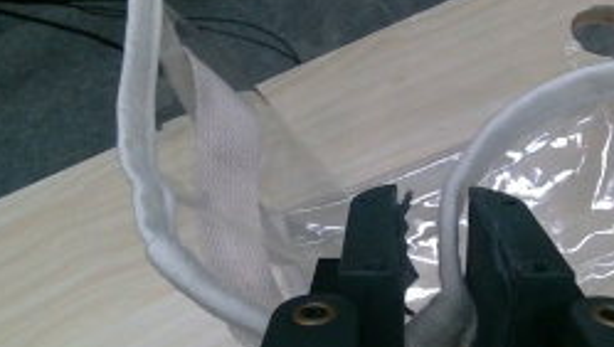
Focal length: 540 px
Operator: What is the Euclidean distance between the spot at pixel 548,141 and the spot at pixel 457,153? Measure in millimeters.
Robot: about 57 millimeters
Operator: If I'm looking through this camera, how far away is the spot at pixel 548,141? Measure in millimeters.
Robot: about 316 millimeters
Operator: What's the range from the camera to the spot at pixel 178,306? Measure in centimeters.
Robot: about 31.2 centimeters
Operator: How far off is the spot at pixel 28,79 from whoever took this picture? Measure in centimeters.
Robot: about 142.9 centimeters
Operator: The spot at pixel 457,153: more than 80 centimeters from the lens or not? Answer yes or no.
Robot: no
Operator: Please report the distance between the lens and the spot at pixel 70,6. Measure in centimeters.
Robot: about 155.5 centimeters
